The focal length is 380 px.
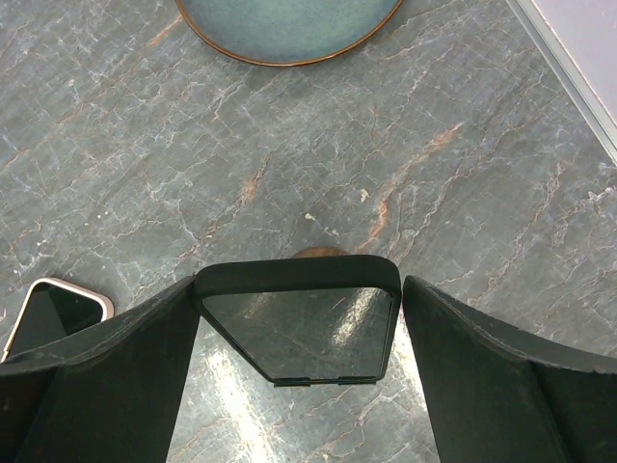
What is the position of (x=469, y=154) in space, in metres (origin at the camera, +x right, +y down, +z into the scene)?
(0.132, -0.063, 0.304)

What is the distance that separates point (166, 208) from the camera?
0.32 meters

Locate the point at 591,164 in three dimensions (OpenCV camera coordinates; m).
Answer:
(0.225, -0.054, 0.294)

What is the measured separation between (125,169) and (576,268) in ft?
1.24

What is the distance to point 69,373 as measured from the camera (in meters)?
0.07

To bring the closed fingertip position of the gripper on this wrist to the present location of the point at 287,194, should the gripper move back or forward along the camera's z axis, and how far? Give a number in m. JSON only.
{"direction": "forward", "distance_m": 0.165}

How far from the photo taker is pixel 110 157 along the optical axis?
334 mm

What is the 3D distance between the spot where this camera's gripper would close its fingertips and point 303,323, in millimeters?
16

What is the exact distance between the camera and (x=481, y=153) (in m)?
0.30

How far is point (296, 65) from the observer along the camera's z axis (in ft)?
0.98

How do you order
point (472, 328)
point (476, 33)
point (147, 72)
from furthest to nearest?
point (147, 72) > point (476, 33) > point (472, 328)

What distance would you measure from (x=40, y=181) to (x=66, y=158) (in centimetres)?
3.2

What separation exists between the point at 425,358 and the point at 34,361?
0.11 meters

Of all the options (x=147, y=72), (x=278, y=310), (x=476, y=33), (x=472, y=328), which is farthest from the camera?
(x=147, y=72)

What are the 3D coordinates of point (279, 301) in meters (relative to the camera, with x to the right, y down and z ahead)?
(-0.010, 0.024, 0.132)

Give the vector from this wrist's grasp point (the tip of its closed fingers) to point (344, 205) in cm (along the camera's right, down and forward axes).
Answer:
(3.3, -4.2, 16.0)

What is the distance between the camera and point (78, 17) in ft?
1.16

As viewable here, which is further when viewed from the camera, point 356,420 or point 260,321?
point 356,420

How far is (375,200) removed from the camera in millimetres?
307

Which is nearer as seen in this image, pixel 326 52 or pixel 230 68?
pixel 326 52

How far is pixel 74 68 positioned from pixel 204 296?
0.34m

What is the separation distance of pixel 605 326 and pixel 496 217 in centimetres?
11.2

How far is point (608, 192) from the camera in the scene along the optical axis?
11.42 inches

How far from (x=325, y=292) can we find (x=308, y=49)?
0.826 ft

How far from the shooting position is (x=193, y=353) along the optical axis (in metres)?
0.31

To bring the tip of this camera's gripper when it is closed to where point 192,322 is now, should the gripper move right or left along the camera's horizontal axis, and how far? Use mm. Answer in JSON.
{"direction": "left", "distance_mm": 40}

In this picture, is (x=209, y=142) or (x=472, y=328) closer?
(x=472, y=328)
